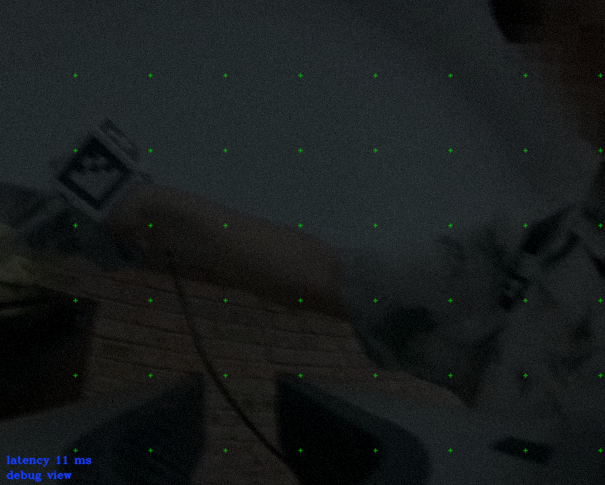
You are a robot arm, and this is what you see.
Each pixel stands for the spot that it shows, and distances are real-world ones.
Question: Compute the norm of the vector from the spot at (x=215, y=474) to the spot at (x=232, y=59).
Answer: approx 141.8 cm

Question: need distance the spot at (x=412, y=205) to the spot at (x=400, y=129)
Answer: approx 34.8 cm

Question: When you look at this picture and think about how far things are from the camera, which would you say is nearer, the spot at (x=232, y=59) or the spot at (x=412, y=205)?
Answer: Pretty sure it's the spot at (x=232, y=59).

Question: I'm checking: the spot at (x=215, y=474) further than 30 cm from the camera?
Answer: Yes

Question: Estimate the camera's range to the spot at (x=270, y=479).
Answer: The depth is 75.0 cm.

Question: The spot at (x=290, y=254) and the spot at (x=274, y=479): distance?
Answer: approx 102.3 cm

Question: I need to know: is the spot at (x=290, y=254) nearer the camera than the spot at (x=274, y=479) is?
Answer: Yes

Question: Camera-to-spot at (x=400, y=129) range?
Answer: Maybe 108.1 cm.

